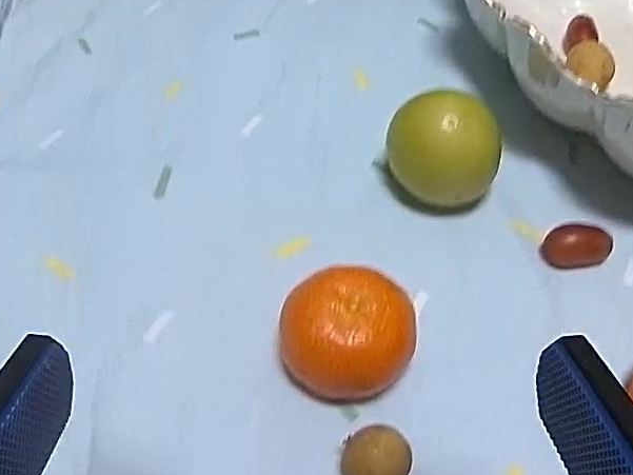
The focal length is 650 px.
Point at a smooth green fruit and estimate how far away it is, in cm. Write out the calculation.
Pixel: (441, 149)
Edge pixels: (435, 212), (451, 89)
Size in pixels = √((451 − 435)² + (212 − 89)²) = 124 px
Actual size ≈ 5.0 cm
Depth = focal length × actual size ÷ size in pixels = 650 × 5.0 ÷ 124 = 26.2 cm
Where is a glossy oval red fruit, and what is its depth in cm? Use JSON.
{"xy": [576, 246], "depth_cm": 24.6}
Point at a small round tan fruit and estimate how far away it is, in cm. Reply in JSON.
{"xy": [376, 459], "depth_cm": 18.0}
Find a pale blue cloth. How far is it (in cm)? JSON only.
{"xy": [123, 125], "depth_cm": 30.0}
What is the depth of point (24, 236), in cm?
25.1
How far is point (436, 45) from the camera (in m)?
0.35
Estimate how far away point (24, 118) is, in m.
0.30
